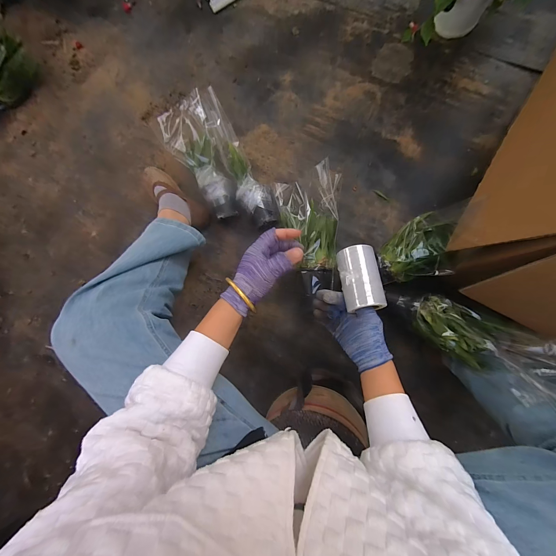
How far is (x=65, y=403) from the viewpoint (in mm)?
854

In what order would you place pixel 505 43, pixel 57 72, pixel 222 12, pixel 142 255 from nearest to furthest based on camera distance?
pixel 142 255, pixel 505 43, pixel 222 12, pixel 57 72

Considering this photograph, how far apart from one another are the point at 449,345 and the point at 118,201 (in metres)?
0.969

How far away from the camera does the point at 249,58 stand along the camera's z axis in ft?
2.610

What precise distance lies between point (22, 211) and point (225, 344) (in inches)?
38.40

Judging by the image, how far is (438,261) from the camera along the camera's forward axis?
543mm

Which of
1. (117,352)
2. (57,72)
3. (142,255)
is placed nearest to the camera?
(117,352)

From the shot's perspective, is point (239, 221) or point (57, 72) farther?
point (57, 72)

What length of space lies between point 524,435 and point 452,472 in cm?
15.2

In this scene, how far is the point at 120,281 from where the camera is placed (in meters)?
0.483

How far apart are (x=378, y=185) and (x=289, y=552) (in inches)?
28.41

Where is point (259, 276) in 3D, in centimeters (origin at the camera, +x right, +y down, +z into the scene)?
(-2.7, -0.3, 38.4)

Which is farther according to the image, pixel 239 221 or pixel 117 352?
pixel 239 221

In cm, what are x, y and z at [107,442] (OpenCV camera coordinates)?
(-18.3, 17.6, 28.4)

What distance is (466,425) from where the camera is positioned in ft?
2.092

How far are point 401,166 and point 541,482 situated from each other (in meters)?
0.653

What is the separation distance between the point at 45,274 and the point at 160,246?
0.567 metres

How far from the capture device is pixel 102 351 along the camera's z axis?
1.320 feet

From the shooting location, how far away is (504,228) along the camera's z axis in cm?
36.5

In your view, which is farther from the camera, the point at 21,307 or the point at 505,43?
the point at 21,307

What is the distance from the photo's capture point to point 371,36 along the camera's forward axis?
2.380 ft

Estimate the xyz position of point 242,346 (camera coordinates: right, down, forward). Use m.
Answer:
(-0.097, 0.186, 0.718)

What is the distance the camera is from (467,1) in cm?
61.8
